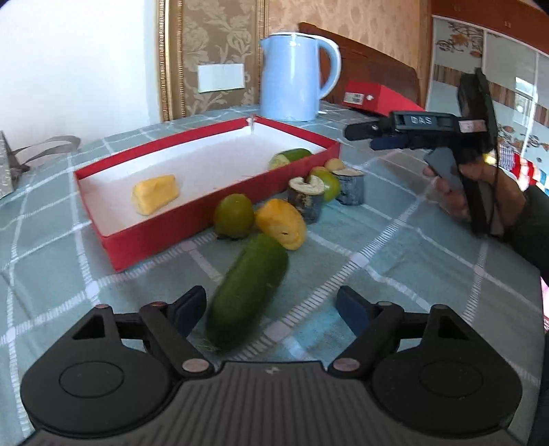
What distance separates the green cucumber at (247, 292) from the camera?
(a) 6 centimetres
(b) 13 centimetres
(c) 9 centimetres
(b)
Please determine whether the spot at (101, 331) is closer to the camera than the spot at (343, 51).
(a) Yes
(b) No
(a)
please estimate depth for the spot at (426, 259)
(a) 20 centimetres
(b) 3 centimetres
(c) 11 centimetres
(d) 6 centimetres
(a)
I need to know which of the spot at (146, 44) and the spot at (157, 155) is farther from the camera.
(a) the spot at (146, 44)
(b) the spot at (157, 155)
(a)
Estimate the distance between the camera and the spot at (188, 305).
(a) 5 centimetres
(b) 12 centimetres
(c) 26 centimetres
(b)
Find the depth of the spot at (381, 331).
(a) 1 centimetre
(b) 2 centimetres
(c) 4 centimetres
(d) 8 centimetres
(d)
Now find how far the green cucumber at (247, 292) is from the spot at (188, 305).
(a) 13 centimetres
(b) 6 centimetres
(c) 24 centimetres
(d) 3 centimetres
(d)
